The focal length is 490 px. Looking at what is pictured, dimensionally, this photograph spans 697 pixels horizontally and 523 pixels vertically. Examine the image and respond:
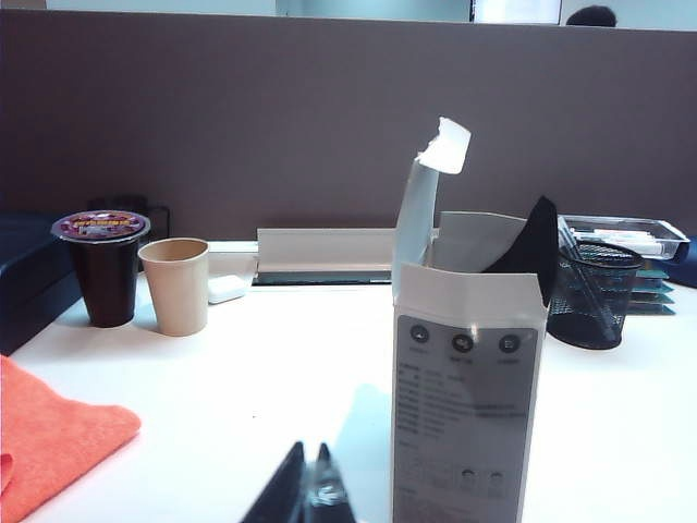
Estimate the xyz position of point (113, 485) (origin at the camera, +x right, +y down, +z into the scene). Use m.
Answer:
(-0.175, 0.160, 0.356)

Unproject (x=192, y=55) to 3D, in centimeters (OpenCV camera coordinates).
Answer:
(-22.7, -28.4, 68.0)

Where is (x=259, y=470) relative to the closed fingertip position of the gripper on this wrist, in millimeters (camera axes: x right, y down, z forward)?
(-64, 118, 278)

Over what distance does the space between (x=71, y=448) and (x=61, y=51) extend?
550 millimetres

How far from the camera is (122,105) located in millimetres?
699

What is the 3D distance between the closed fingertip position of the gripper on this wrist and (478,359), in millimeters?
180

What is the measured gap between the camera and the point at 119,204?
2.365 feet

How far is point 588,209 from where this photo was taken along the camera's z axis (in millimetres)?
813

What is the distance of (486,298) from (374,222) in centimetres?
55.6

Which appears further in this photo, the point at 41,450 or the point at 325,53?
the point at 325,53

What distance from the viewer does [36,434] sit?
39.0 centimetres

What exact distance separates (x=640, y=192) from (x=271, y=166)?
594mm

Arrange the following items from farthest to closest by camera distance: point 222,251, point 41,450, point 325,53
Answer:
1. point 222,251
2. point 325,53
3. point 41,450

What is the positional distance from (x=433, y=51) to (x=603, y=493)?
581 mm

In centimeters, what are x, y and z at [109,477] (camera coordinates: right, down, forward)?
(-18.1, 15.7, 36.3)

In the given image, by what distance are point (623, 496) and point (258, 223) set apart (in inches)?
23.44

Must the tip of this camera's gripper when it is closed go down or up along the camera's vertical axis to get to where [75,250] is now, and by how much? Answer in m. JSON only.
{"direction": "up", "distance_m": 0.051}

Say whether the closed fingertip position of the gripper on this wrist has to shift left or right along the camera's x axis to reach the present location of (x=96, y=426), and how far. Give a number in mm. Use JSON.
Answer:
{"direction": "left", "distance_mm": 192}

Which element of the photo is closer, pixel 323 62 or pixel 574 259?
pixel 574 259

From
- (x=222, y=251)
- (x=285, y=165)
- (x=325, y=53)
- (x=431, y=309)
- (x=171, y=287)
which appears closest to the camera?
(x=431, y=309)

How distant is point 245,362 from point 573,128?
595 millimetres

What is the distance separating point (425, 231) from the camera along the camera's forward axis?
0.26 meters

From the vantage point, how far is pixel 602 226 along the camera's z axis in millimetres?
725

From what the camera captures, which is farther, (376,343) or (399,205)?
(399,205)

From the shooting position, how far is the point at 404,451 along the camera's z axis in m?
0.30

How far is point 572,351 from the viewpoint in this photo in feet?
1.78

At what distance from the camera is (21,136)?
2.312ft
